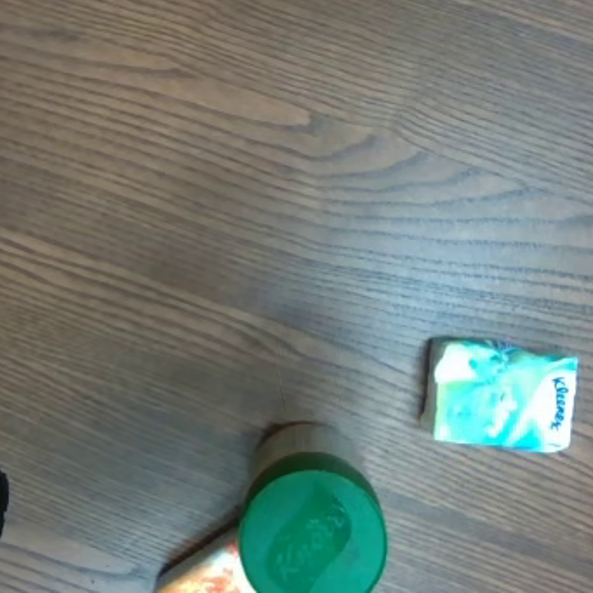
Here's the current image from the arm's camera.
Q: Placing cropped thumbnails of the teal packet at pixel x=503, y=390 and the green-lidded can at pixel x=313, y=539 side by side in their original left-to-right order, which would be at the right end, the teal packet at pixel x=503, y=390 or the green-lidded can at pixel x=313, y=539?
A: the teal packet
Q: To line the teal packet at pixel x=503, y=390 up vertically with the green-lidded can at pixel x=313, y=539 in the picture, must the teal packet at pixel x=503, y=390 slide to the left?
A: yes
